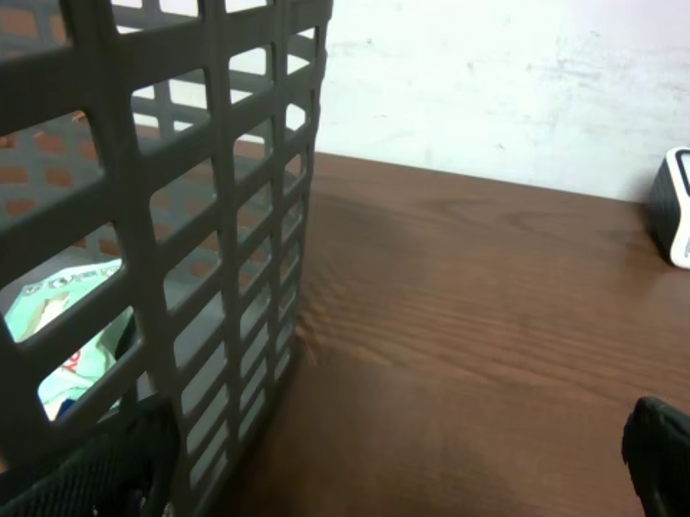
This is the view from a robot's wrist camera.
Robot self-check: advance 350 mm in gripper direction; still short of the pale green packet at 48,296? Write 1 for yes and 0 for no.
0
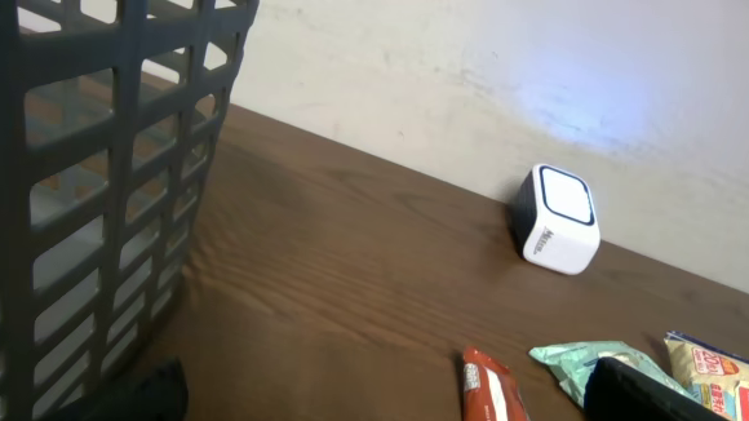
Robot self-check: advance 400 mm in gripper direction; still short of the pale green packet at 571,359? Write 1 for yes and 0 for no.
0
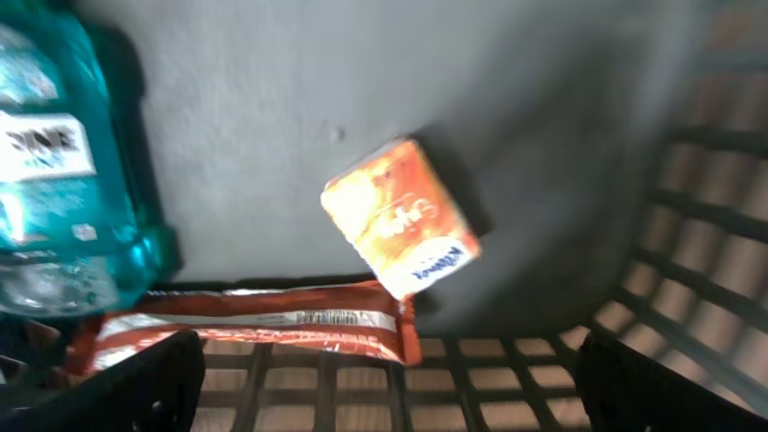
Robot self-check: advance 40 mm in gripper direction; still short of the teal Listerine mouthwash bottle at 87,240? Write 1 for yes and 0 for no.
1
